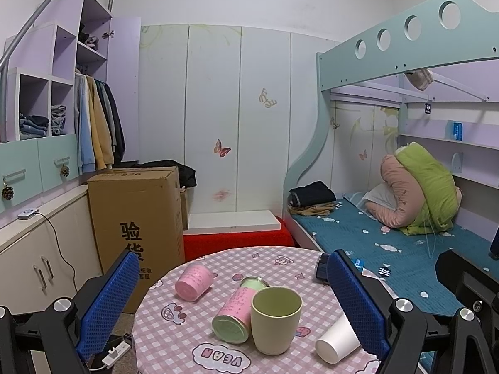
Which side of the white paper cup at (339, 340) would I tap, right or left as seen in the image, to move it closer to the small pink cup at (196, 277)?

right

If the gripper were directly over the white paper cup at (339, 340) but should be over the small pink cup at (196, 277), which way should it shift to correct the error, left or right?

left

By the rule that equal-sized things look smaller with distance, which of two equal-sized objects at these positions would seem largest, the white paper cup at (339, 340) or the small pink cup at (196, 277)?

the white paper cup

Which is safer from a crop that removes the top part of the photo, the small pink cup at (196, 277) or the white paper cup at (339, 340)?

the white paper cup

